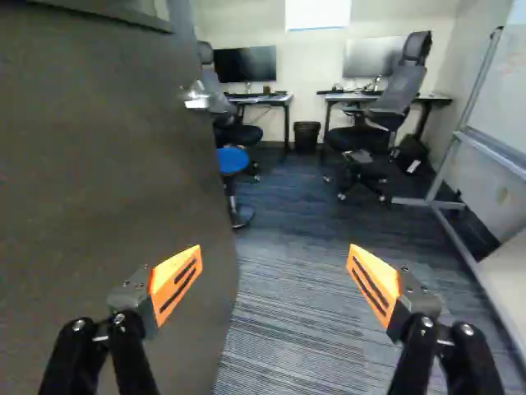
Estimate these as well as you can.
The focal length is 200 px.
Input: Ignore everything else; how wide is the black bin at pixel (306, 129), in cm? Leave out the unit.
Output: 31.1
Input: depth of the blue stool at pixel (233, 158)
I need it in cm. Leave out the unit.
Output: 133.6
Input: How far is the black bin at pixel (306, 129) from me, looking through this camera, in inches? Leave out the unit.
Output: 104.9
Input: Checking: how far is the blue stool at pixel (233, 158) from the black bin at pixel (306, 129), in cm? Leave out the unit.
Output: 168.1
